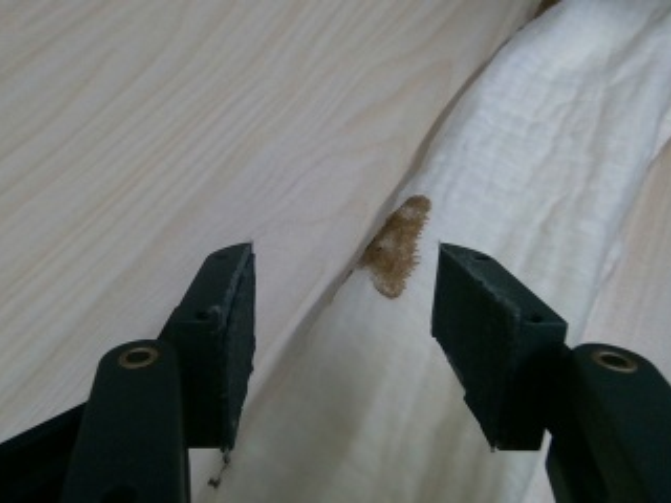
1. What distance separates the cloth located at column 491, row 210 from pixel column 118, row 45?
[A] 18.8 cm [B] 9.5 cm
A
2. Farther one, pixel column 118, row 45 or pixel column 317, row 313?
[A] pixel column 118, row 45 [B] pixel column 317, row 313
A
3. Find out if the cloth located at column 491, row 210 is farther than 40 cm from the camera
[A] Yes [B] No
B
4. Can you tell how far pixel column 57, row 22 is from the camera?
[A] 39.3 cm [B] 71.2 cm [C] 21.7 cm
C
